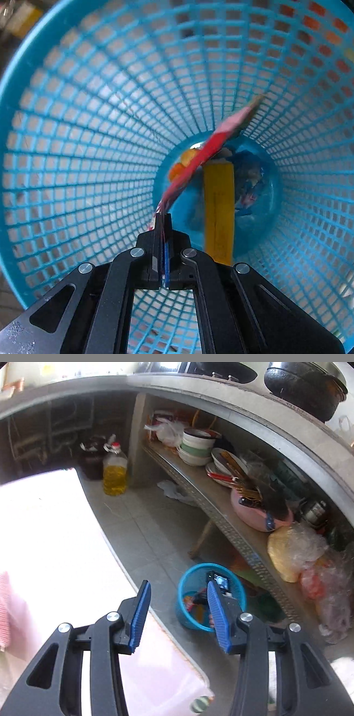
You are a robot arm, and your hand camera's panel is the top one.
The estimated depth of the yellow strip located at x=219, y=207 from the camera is 14.1 cm.
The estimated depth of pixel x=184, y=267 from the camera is 7.2 cm.
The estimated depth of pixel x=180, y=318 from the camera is 11.0 cm.
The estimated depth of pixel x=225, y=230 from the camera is 14.2 cm.
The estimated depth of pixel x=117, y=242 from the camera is 14.1 cm.
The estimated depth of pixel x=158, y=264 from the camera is 7.3 cm.
